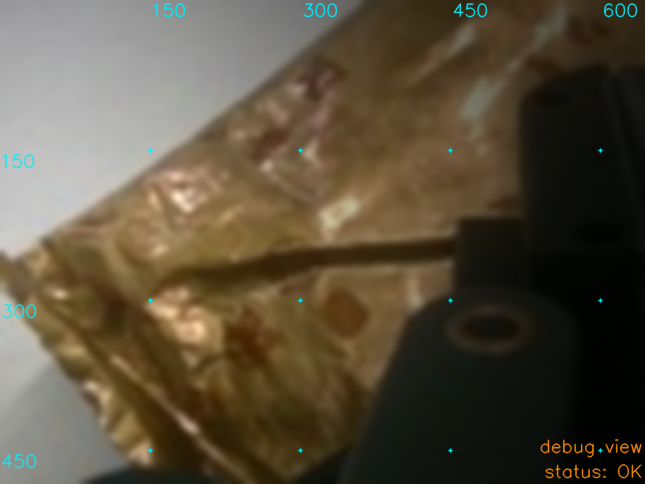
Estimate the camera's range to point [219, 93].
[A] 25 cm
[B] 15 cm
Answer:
B
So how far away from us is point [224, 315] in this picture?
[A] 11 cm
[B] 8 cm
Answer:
A
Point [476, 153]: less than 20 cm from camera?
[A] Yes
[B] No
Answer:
A
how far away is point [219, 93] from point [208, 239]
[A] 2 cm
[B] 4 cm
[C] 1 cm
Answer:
B
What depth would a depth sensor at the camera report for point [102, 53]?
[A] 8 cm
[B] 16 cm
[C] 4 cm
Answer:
B
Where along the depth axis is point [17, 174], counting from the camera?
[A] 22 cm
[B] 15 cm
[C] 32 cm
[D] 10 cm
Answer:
B
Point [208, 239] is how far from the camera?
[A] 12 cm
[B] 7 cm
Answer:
A
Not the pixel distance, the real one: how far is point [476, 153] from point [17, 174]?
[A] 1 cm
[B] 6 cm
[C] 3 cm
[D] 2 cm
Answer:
B
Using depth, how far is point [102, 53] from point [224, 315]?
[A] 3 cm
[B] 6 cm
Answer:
B
